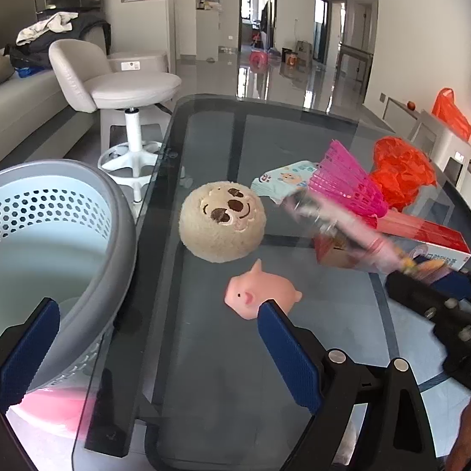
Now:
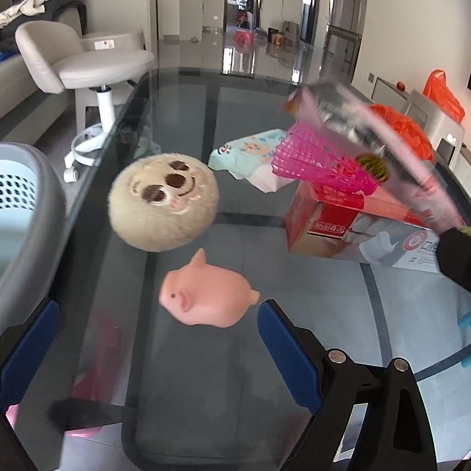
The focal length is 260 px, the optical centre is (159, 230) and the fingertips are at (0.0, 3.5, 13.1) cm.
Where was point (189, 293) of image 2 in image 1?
[253, 292]
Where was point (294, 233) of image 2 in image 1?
[322, 248]
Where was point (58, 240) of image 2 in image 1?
[134, 252]
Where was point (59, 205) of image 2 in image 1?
[132, 223]
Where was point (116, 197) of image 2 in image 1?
[189, 217]
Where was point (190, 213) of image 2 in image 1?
[248, 232]
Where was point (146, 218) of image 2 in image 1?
[216, 234]
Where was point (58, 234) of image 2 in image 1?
[133, 249]
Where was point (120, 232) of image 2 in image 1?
[191, 246]
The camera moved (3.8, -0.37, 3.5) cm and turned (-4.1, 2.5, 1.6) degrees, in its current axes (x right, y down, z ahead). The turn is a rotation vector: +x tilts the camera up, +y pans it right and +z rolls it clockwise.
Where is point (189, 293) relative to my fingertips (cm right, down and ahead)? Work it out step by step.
Same point in image 1: (253, 292)
Lens distortion: too large to triangulate
Depth ≈ 12.5 cm
Right of the camera = (x - centre x) · depth / focal length = (189 - 159) · 12.5 / 260 = 1.4 cm
Down from the camera = (y - centre y) · depth / focal length = (293 - 230) · 12.5 / 260 = 3.0 cm
Offset = (right, down, depth) - fingertips = (1.4, 3.0, 12.5) - (0.0, 3.5, 13.1) = (1.4, -0.5, -0.6) cm
Would closing now pinch that exact spot? yes
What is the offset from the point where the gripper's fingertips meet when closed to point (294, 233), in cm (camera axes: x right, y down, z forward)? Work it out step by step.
Same point in image 1: (322, 248)
Lens distortion: too large to triangulate
Depth ≈ 15.9 cm
Right of the camera ≈ 9.2 cm
Down from the camera ≈ 0.2 cm
Offset = (right, down, depth) - fingertips = (9.2, 0.2, 15.9) - (0.0, 3.5, 13.1) = (9.2, -3.3, 2.8) cm
Would closing now pinch that exact spot? no
